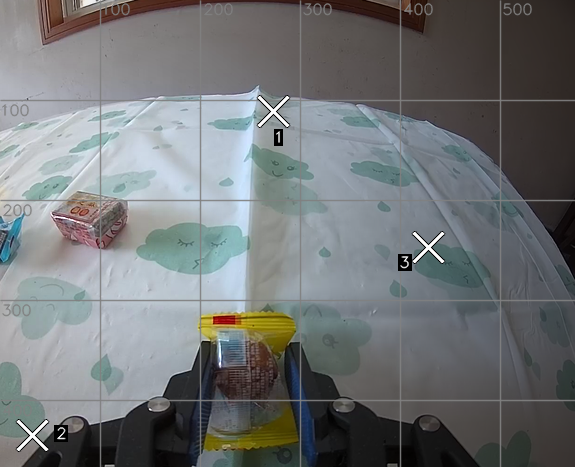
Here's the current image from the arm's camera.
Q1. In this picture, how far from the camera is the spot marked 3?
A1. I'd say 19.9 cm.

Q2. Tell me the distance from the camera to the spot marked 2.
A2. Its depth is about 6.8 cm.

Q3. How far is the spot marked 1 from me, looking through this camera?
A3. Close to 36.8 cm.

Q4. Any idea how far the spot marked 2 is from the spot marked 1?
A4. I'd say 40.8 cm.

